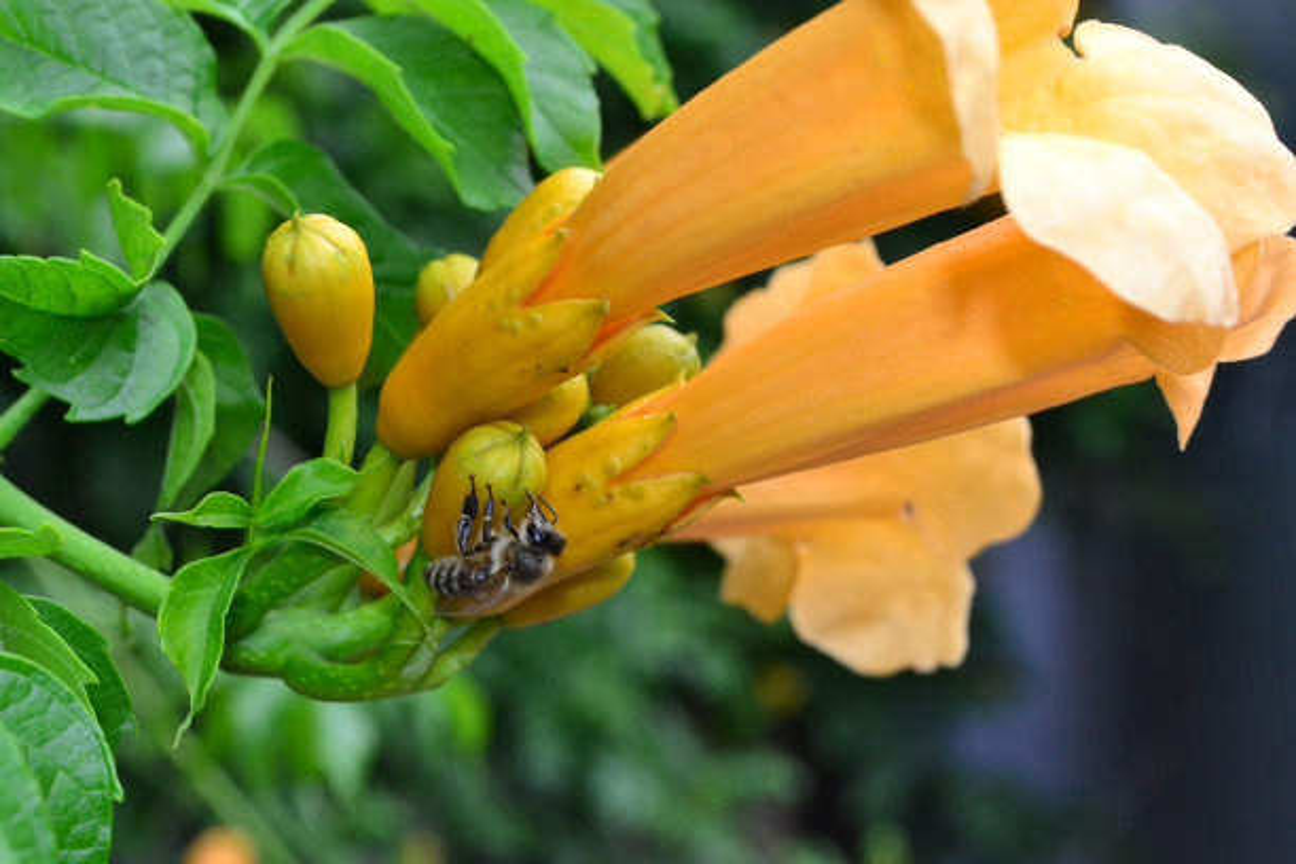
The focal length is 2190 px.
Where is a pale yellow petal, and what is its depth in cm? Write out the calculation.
Position in the image: (1121, 223)
Endpoints: (1002, 142), (1235, 303)
Apparent size = sqrt((1235 - 1002)^2 + (303 - 142)^2) = 283 px
Physical size ≈ 2.2 cm
Distance from the camera = focal length * physical size / apparent size = 2190 * 2.2 / 283 = 17.0 cm
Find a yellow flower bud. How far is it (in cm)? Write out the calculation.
Position in the image: (320, 295)
Endpoints: (299, 214), (344, 386)
Apparent size = sqrt((344 - 299)^2 + (386 - 214)^2) = 178 px
Physical size ≈ 1.7 cm
Distance from the camera = focal length * physical size / apparent size = 2190 * 1.7 / 178 = 20.9 cm
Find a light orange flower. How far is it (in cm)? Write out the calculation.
Position in the image: (867, 519)
Endpoints: (795, 265), (913, 668)
Apparent size = sqrt((913 - 795)^2 + (668 - 265)^2) = 420 px
Physical size ≈ 4.8 cm
Distance from the camera = focal length * physical size / apparent size = 2190 * 4.8 / 420 = 25.0 cm
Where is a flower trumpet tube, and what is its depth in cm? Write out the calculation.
Position in the image: (922, 358)
Endpoints: (630, 409), (1284, 257)
Apparent size = sqrt((1284 - 630)^2 + (409 - 257)^2) = 671 px
Physical size ≈ 6.1 cm
Distance from the camera = focal length * physical size / apparent size = 2190 * 6.1 / 671 = 19.9 cm
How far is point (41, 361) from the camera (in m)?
0.206
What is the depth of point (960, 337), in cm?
19.8
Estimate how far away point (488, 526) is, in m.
0.203
